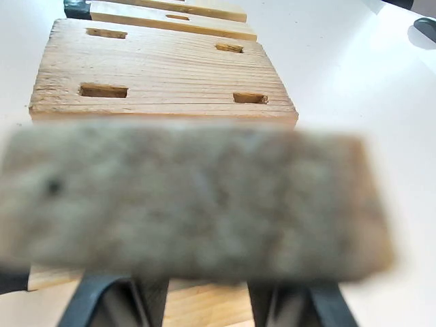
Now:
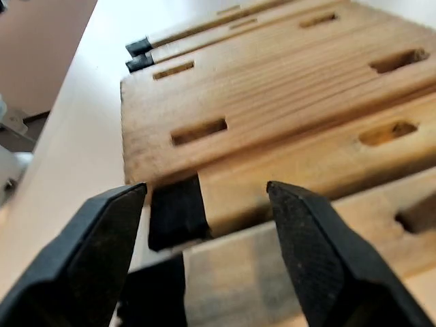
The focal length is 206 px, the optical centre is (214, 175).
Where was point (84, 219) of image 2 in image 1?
on the gripper
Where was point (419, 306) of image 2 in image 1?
on the gripper
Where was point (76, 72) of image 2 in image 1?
out of view
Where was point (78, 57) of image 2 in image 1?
out of view
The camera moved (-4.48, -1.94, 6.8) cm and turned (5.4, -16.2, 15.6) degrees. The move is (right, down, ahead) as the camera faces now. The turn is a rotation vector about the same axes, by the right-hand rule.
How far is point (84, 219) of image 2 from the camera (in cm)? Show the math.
Same point in image 1: it moves with the camera, so can't triangulate
Depth ≈ 6.3 cm
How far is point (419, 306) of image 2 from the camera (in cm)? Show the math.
Same point in image 1: it moves with the camera, so can't triangulate
Depth ≈ 4.2 cm
